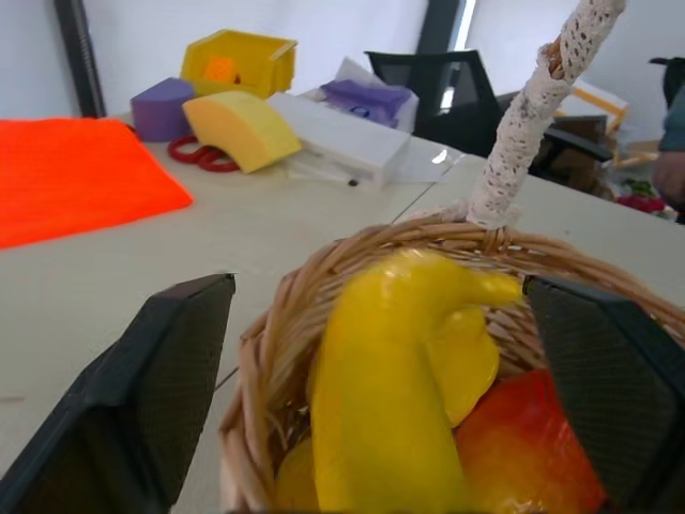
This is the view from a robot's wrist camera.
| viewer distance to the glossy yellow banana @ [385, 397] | 126 millimetres |
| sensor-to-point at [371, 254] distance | 203 millimetres |
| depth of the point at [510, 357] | 229 millimetres |
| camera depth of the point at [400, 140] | 488 millimetres |
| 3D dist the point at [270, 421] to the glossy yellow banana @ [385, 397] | 48 millimetres |
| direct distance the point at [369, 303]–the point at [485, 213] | 89 millimetres |
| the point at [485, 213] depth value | 199 millimetres |
